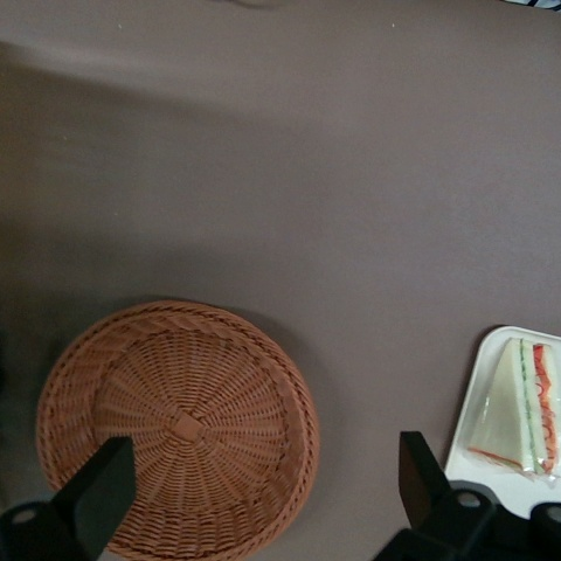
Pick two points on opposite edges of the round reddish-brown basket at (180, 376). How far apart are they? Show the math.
Real size ≈ 29.0 cm
Edges: (37, 430), (317, 430)
Size in the image = 317 − 37 = 280 px
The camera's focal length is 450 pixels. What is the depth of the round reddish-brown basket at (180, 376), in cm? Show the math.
Depth = focal length × real size ÷ size in the image = 450 × 29.0 ÷ 280 = 46.6 cm
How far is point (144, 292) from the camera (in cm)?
50.4
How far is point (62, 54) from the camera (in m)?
0.476
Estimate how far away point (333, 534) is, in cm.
53.9
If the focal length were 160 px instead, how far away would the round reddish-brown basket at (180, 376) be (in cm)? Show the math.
Depth = focal length × real size ÷ size in the image = 160 × 29.0 ÷ 280 = 16.6 cm
